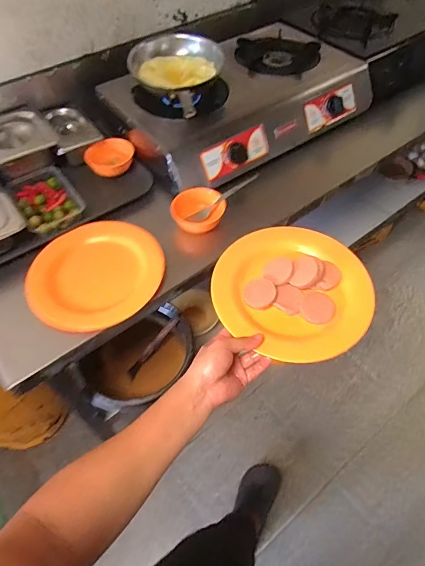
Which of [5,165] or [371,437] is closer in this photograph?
[5,165]

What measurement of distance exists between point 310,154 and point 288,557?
1.155 m

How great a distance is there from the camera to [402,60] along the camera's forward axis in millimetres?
976

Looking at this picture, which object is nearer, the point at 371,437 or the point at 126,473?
the point at 126,473

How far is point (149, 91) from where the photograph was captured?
2.725 ft

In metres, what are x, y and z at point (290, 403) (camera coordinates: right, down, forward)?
(0.285, 0.439, 1.393)

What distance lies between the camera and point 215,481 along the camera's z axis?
4.205ft

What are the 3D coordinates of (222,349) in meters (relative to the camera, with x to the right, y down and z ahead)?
(0.013, 0.088, 0.511)

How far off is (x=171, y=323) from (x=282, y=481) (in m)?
0.718

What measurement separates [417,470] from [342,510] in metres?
0.286

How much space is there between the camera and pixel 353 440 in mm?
1329

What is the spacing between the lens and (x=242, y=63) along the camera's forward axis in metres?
0.939

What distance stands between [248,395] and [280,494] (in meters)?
0.336

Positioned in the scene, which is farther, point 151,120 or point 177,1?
point 177,1

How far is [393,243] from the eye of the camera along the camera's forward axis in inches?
69.51

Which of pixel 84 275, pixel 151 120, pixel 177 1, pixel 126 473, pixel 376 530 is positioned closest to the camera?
pixel 126 473

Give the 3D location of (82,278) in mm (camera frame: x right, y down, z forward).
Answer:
(-242, -7, 714)

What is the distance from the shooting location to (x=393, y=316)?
62.55 inches

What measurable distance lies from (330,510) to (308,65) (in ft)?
4.258

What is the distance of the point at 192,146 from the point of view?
31.66 inches

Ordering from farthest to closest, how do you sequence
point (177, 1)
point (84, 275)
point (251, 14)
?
point (251, 14) > point (177, 1) > point (84, 275)

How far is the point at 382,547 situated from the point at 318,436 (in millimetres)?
352

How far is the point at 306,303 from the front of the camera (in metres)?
0.585
